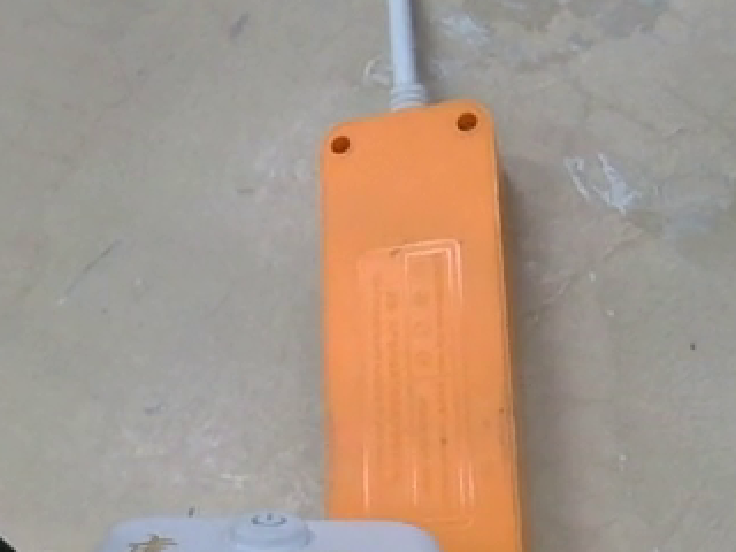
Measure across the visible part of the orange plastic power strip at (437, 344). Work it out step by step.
Actual size ≈ 5.0 cm
Edge pixels: (324, 352), (510, 339)
Size in pixels = √((510 − 324)² + (352 − 339)²) = 186 px
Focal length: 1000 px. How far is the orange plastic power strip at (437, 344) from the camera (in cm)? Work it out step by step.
Distance from the camera = focal length × actual size ÷ size in pixels = 1000 × 5.0 ÷ 186 = 26.9 cm
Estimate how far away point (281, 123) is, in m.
0.330
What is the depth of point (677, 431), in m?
0.265
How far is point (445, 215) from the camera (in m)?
0.269
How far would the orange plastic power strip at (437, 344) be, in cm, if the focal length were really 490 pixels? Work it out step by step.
Distance from the camera = focal length × actual size ÷ size in pixels = 490 × 5.0 ÷ 186 = 13.2 cm
